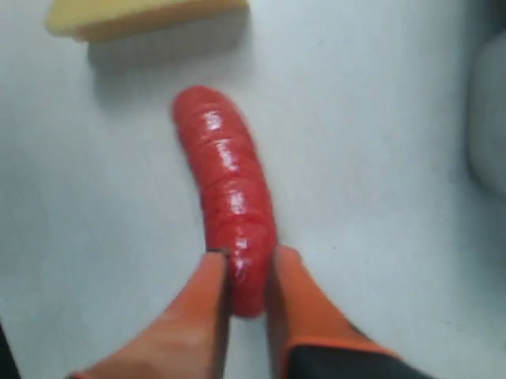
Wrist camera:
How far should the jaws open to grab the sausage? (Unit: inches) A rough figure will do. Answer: 1 inch
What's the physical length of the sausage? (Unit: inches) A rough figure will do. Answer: 4 inches
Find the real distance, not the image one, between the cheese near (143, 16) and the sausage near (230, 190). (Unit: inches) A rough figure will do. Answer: 3 inches
